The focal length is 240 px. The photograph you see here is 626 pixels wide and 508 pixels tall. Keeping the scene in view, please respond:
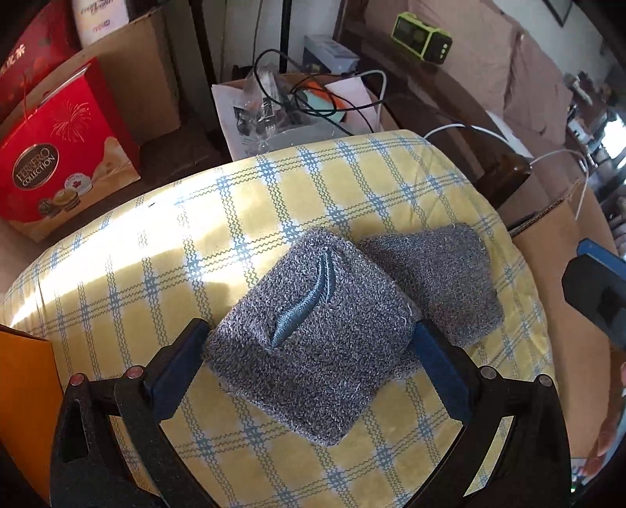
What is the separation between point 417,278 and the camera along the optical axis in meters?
0.114

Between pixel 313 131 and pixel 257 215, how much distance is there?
253 mm

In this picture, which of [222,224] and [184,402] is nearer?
[184,402]

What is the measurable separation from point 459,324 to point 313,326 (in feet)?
0.268

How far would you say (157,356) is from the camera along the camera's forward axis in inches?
2.86

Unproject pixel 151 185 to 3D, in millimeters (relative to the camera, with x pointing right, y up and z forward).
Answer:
(-275, 115, 338)

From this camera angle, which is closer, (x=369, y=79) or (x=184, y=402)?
(x=184, y=402)

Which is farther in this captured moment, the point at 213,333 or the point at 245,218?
the point at 245,218

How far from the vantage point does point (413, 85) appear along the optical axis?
1.165ft

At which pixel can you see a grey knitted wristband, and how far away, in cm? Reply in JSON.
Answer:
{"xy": [313, 335], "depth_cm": 9.4}

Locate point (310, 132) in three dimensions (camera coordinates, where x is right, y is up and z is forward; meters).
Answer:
(-0.002, 0.177, 0.328)

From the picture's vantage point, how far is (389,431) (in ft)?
0.318

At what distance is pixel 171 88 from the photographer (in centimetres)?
32.8

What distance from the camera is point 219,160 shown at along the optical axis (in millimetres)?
379

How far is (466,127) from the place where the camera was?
0.894 feet

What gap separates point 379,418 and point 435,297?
70 millimetres

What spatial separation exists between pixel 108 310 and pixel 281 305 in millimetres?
109

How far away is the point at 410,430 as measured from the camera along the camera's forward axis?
0.320 feet
